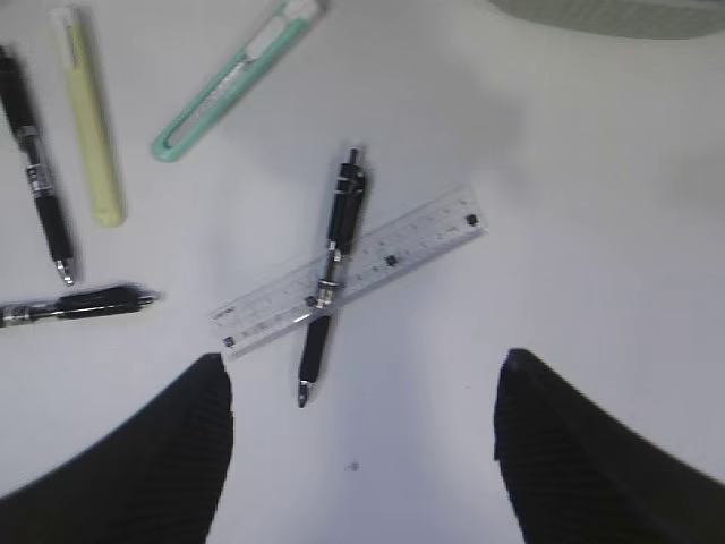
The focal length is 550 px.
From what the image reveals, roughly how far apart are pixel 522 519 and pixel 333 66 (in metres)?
0.262

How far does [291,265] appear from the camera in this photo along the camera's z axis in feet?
1.041

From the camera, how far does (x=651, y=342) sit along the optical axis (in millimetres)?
294

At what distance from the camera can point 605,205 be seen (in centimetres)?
29.5

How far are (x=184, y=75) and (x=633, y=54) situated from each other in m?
0.246

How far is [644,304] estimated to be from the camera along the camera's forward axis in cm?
29.4

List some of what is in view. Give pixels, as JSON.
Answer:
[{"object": "clear ruler", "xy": [418, 237]}]

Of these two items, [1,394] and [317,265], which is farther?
[1,394]

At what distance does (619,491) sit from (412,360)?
0.802 ft

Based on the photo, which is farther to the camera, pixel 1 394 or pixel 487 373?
pixel 1 394

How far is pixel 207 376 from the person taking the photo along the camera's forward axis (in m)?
0.103

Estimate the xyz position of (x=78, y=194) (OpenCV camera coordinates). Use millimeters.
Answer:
(-171, -34, 334)

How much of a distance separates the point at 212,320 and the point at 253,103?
0.127 m

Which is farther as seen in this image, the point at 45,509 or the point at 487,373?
the point at 487,373

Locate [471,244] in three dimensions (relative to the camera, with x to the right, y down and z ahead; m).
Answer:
(0.059, -0.004, 0.305)

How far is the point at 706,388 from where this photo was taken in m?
0.291

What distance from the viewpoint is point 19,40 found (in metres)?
0.335

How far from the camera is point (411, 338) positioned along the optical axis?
0.311 metres
